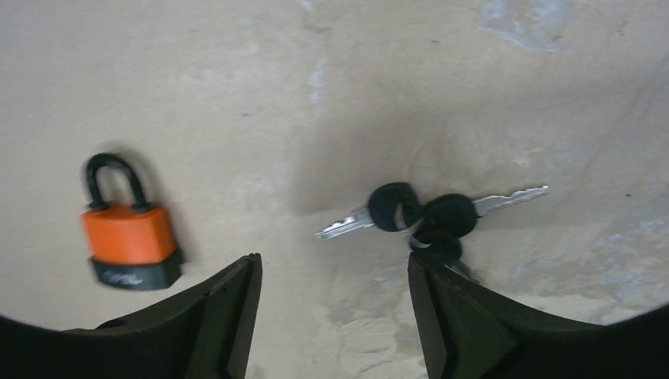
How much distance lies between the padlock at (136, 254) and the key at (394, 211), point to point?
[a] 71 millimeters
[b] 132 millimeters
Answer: [b] 132 millimeters
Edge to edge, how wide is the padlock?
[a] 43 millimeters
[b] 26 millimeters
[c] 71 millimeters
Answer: [a] 43 millimeters
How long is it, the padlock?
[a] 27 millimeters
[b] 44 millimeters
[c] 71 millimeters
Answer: [c] 71 millimeters
